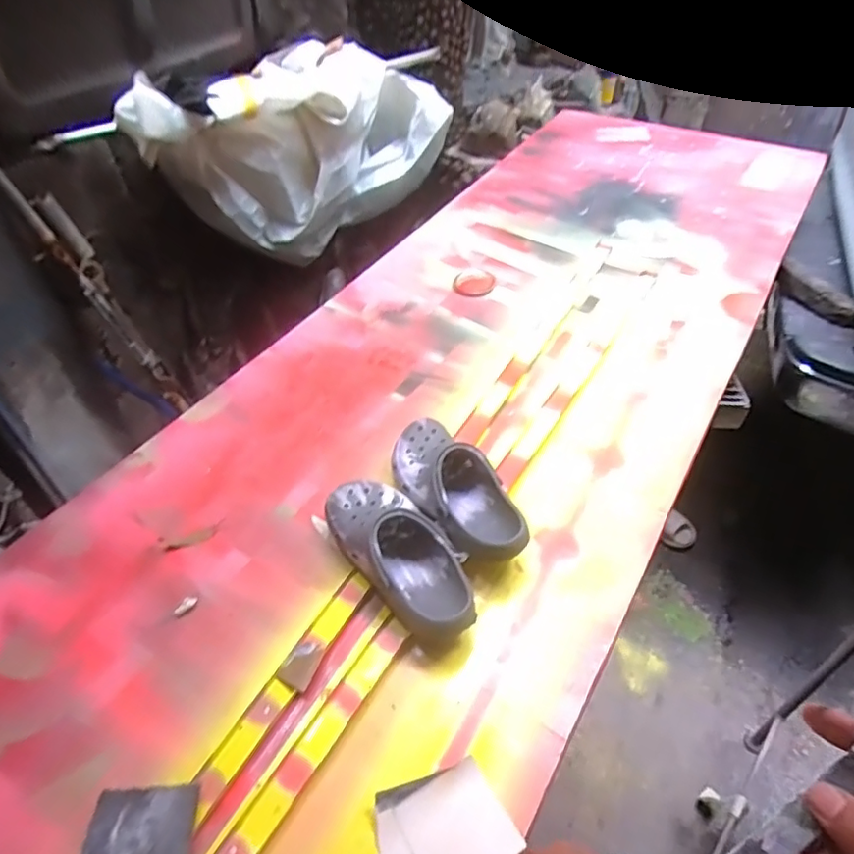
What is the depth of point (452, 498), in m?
0.806
